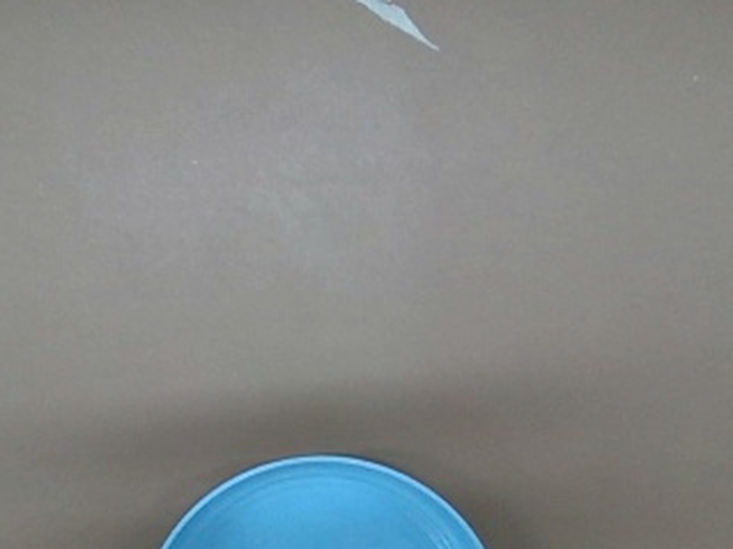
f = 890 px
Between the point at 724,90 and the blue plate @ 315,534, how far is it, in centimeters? About 33.3 cm, straight-line.
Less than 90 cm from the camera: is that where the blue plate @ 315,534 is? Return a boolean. True
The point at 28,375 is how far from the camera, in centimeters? About 48.0 cm.
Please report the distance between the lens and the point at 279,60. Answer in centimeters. Maybe 48.9 cm.
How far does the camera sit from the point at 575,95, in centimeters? Its depth is about 50.2 cm.
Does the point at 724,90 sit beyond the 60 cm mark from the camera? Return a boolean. False
